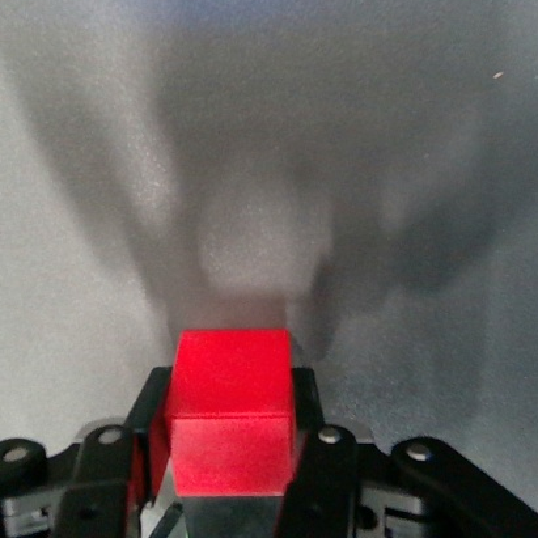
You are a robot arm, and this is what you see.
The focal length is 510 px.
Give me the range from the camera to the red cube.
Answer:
5.1 inches
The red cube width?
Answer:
1.3 inches
